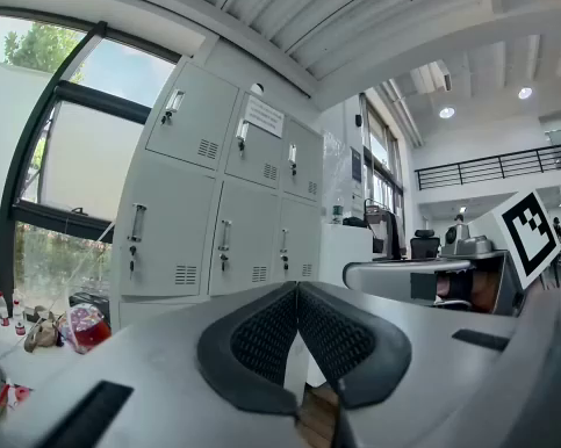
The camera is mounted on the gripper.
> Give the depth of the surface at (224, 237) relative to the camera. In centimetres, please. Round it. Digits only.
64
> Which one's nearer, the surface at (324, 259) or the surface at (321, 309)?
surface at (321, 309)
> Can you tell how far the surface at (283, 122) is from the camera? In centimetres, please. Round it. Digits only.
82
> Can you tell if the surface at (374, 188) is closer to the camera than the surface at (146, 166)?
no
